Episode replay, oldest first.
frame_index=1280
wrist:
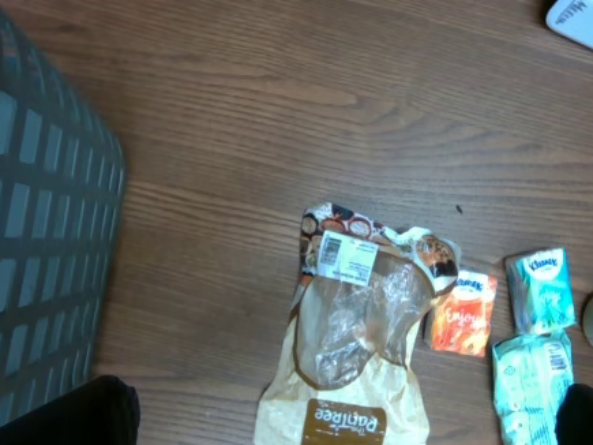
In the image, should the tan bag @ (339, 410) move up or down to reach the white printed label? up
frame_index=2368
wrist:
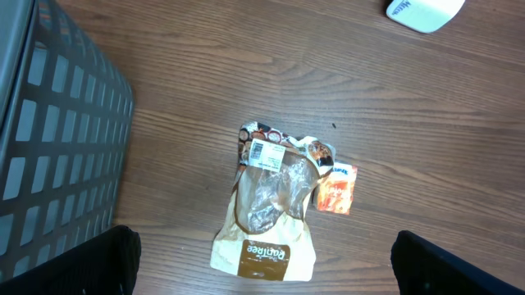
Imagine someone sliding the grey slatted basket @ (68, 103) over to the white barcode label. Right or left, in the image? right
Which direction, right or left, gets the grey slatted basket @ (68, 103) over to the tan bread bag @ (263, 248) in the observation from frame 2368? right
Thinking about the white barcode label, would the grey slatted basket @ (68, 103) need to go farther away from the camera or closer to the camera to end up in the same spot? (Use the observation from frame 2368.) farther
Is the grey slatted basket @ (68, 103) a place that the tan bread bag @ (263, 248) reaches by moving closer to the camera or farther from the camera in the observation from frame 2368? closer
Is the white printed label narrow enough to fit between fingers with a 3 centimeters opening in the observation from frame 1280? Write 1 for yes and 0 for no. 0
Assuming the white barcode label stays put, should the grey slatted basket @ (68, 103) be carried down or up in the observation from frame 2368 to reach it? down
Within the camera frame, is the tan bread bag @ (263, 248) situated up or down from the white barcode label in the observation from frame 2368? down
